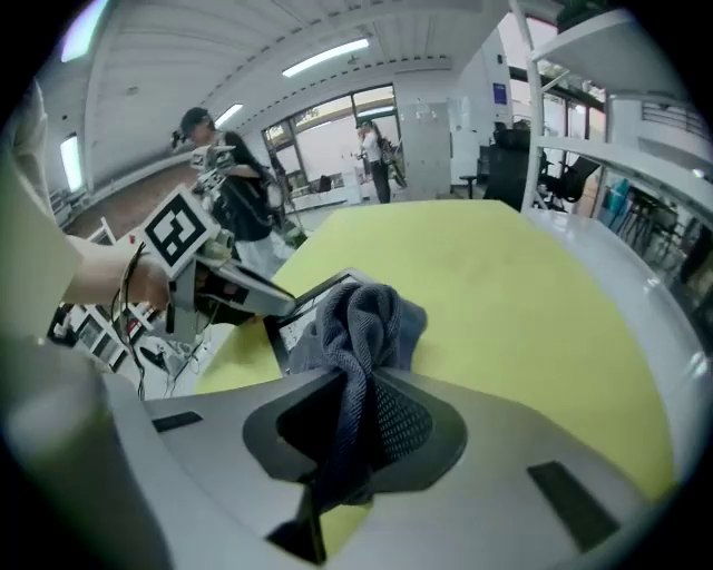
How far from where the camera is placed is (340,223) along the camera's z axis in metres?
0.482

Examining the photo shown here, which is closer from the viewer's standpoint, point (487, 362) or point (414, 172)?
point (487, 362)

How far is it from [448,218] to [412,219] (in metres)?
0.092

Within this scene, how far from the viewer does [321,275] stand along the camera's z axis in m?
0.297

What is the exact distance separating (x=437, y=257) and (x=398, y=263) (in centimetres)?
6.9

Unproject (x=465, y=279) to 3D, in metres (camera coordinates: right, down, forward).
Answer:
(0.157, -0.009, 0.223)

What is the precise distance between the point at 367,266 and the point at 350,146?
14.137ft

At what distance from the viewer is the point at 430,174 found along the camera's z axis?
9.121 ft

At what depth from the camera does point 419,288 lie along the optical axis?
0.756 feet

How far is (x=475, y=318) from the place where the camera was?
176mm

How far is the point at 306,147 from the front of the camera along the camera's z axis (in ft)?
11.251

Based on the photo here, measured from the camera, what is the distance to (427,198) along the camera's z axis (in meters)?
3.105

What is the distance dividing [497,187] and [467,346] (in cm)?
170.4

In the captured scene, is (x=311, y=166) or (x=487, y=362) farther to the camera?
(x=311, y=166)

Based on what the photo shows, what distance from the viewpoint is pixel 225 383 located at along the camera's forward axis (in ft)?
0.541

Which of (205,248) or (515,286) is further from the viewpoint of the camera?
(515,286)

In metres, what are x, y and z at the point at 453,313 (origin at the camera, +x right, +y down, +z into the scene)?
(0.118, 0.034, 0.190)

